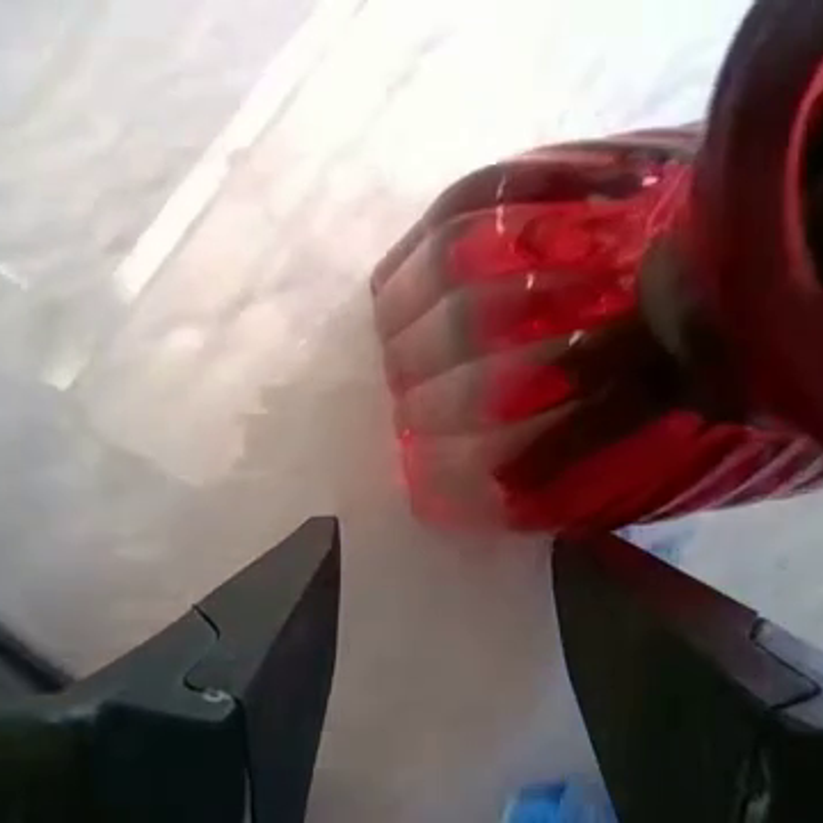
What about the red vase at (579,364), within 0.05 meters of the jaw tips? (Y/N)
Y
